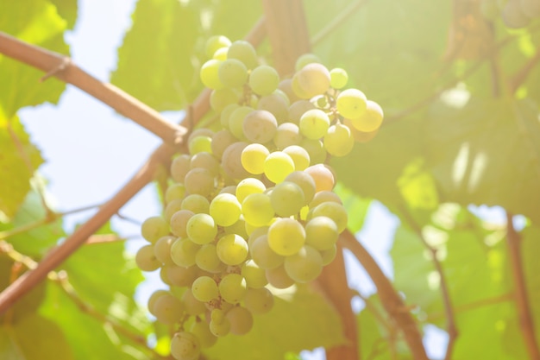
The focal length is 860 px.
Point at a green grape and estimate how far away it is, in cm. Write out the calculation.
Location: (286, 236)
Edges: (279, 254), (292, 218)
Span in the image = √((292 − 279)² + (254 − 218)²) = 38 px
True span ≈ 1.5 cm
Distance from the camera = focal length × true span ÷ span in the image = 860 × 1.5 ÷ 38 = 33.9 cm
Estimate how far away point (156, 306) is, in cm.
41.4
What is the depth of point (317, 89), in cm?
42.0
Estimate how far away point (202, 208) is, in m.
0.400
